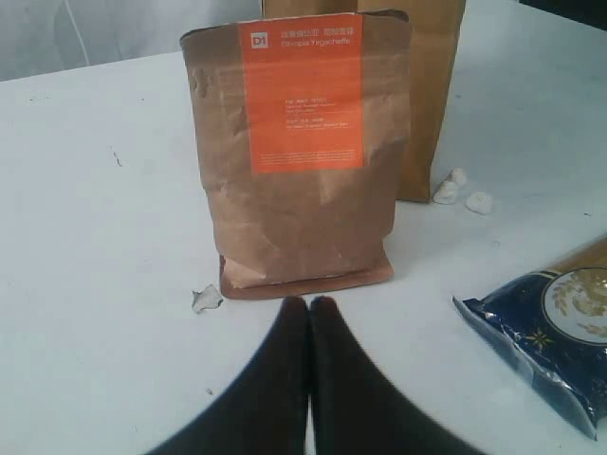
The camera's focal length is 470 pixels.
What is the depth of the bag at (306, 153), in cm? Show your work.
Real span ≈ 12.4 cm
Opposite edges: (200, 167), (406, 141)
Apparent span = √((406 − 200)² + (167 − 141)²) = 208 px
Depth = focal length × real span / apparent span = 470 × 12.4 / 208 = 28.0 cm
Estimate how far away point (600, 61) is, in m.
0.671
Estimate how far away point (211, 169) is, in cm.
26.8
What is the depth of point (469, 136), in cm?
50.2
